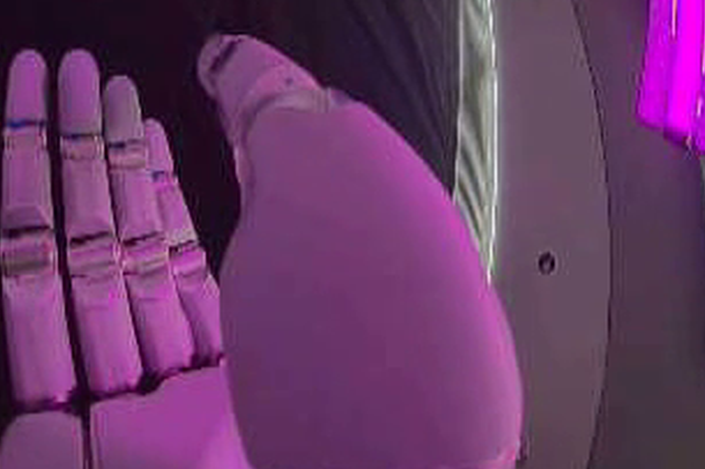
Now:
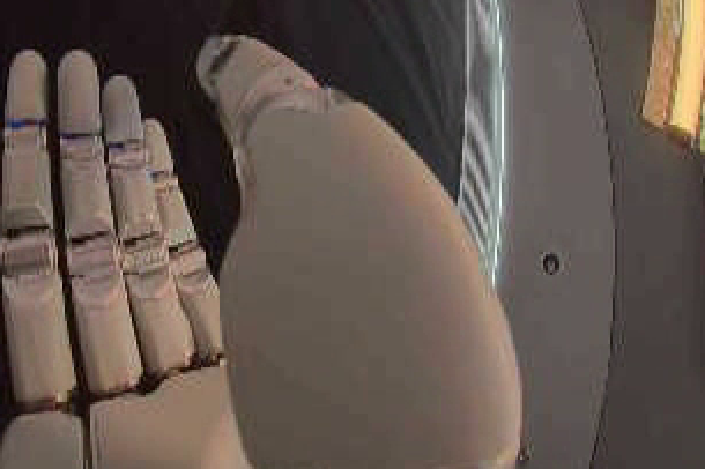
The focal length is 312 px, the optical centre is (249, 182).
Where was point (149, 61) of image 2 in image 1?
[147, 62]
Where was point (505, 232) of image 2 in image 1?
[500, 232]
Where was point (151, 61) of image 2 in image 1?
[149, 62]
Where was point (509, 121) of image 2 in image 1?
[503, 120]
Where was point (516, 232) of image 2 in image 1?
[512, 232]
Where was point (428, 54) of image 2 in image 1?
[422, 55]
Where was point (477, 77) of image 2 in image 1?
[470, 77]
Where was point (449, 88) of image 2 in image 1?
[443, 89]
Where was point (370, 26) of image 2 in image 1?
[364, 28]
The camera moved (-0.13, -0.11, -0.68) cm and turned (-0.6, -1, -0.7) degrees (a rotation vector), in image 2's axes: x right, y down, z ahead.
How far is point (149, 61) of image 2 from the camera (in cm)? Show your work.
Match in image 1: (147, 62)
Lens distortion: too large to triangulate
Depth ≈ 56.5 cm
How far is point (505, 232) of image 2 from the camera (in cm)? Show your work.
Match in image 1: (500, 232)
Lens distortion: too large to triangulate
Depth ≈ 111.9 cm
